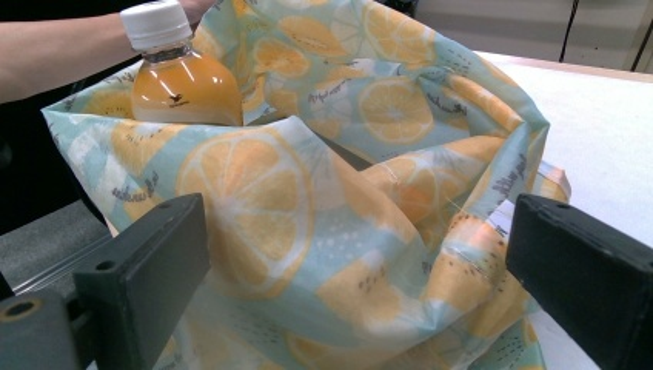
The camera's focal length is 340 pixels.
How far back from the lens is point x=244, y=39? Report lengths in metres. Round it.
0.24 metres.
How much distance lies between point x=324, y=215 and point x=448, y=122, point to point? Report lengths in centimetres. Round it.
11 centimetres.
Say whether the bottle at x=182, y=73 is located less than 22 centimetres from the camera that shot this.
Yes.
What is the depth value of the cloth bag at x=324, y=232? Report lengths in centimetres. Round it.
10 centimetres.
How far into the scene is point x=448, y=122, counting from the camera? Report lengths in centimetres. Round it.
18 centimetres.
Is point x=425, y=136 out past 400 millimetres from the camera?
No.
